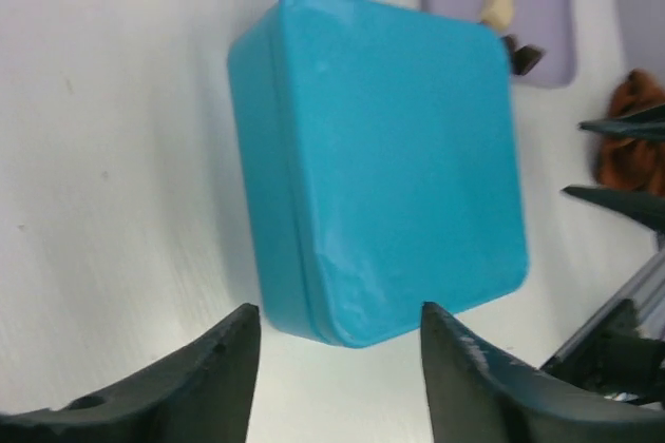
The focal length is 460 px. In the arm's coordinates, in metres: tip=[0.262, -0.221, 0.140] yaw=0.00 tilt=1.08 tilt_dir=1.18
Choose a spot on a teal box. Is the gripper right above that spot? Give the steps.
Teal box: at (369, 81)
Where the gripper would land: (206, 302)
Offset right in the picture ~ 0.062 m
Offset up in the picture ~ 0.116 m
Picture right, in the arm's axes = (cos(yaw), sin(yaw)) = (cos(0.00), sin(0.00)) = (1.000, 0.000)
Picture up, in the arm's axes = (-sin(yaw), cos(yaw)) = (0.000, 1.000)
Move = offset right * picture right + offset up * picture up = 0.062 * (1.000, 0.000) + 0.116 * (0.000, 1.000) = (0.062, 0.116) m
New position = tip + move = (0.262, -0.221) + (0.062, 0.116) = (0.324, -0.105) m
Distance to move = sqrt(0.062**2 + 0.116**2) = 0.132 m
Lined up (within 0.02 m)? 0.132 >= 0.02, so no
